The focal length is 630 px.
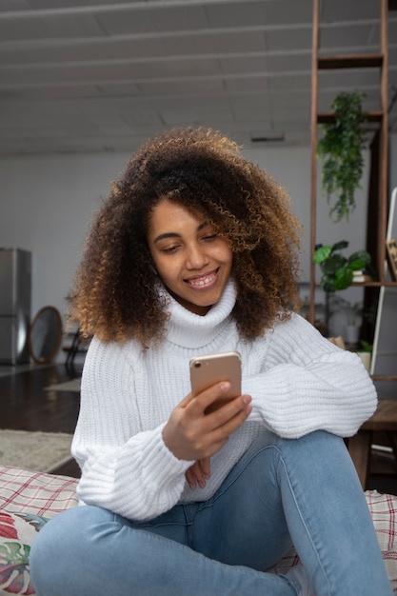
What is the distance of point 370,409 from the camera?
117 cm

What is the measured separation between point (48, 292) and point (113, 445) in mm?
8284

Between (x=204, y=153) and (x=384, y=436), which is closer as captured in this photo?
(x=204, y=153)

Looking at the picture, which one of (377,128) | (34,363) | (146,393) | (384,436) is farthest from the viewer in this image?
(34,363)

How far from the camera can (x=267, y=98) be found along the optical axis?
260 inches

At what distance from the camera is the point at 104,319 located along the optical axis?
1221 millimetres

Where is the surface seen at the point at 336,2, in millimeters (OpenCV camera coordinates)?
(992, -2123, 4531)

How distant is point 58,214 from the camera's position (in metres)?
9.09

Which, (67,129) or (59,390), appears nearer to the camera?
(59,390)

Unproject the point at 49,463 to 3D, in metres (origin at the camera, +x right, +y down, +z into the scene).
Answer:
(-0.71, 0.79, 3.00)

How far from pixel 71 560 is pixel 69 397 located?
452 cm

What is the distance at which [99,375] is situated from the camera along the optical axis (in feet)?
3.79

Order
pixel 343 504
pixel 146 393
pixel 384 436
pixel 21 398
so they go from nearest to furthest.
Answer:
pixel 343 504, pixel 146 393, pixel 384 436, pixel 21 398

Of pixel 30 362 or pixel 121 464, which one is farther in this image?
pixel 30 362

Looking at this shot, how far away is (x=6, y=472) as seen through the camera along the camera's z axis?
6.69 ft

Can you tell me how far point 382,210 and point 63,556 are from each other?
2474 millimetres

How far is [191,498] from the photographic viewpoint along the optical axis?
119 cm

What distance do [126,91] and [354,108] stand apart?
3669mm

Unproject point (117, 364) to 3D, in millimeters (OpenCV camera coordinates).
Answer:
(-151, 123, 1174)

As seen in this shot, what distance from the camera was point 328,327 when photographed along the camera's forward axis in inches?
325

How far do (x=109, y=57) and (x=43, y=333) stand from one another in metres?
4.58

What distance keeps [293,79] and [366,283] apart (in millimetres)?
3696

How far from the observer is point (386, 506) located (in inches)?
68.9
